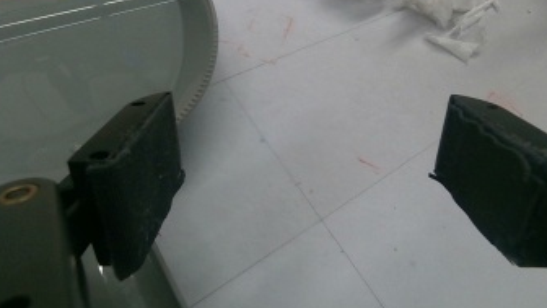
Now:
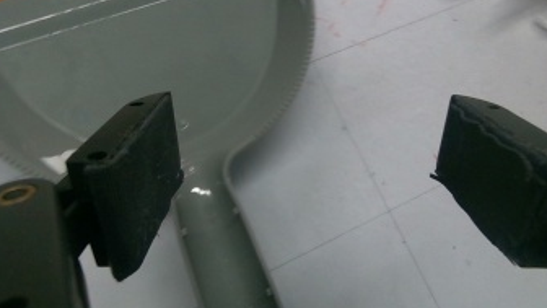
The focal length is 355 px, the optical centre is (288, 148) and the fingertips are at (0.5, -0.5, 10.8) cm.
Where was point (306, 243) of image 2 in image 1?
[233, 267]
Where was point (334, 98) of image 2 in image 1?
[249, 112]
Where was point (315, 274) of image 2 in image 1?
[246, 303]
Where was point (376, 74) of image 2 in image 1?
[290, 88]
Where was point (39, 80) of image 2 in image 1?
out of view
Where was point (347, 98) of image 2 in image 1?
[263, 111]
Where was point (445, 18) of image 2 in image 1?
[347, 38]
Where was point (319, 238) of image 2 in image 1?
[247, 260]
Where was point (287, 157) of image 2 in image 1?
[203, 174]
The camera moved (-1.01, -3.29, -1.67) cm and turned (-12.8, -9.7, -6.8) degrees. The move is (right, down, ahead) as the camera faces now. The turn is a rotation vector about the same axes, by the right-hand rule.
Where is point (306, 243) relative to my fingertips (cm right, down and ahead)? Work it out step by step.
In image 1: (233, 267)
Lens distortion: small
With the camera's turn undone = (233, 267) rotated by (12.8, 9.7, 6.8) degrees = (286, 179)
Shift in y = 179 - 243 = -64 px
Pixels from centre = 179 - 148 = 31 px
Depth = (focal length · move down - pixels from centre · move ahead) / shift = (355 · (-3.29) - 31 · (-1.67)) / (-64) = (-1167.95 - (-51.77)) / (-64) = -1116.18 / (-64) = 17.4 cm
Right of the camera = (x - centre x) · depth / focal length = (306 - 288) · 17.4 / 355 = 0.9 cm
Down from the camera = (y - centre y) · depth / focal length = (243 - 148) · 17.4 / 355 = 4.7 cm
From the fingertips = (right, down, depth) - fingertips = (0.9, 4.7, 17.4) - (0.5, -0.5, 10.8) = (0.4, 5.2, 6.6) cm
Between the fingers? no
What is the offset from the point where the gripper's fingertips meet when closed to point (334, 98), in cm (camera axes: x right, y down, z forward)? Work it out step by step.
In image 1: (249, 112)
Lens distortion: small
With the camera's turn undone = (249, 112) rotated by (12.8, 9.7, 6.8) degrees = (319, 28)
Shift in y = 28 - 98 = -70 px
Pixels from centre = 28 - 148 = -120 px
Depth = (focal length · move down - pixels from centre · move ahead) / shift = (355 · (-3.29) - (-120) · (-1.67)) / (-70) = (-1167.95 - 200.4) / (-70) = -1368.35 / (-70) = 19.5 cm
Right of the camera = (x - centre x) · depth / focal length = (334 - 288) · 19.5 / 355 = 2.5 cm
Down from the camera = (y - centre y) · depth / focal length = (98 - 148) · 19.5 / 355 = -2.7 cm
From the fingertips = (right, down, depth) - fingertips = (2.5, -2.7, 19.5) - (0.5, -0.5, 10.8) = (2.0, -2.2, 8.7) cm
Between the fingers? no
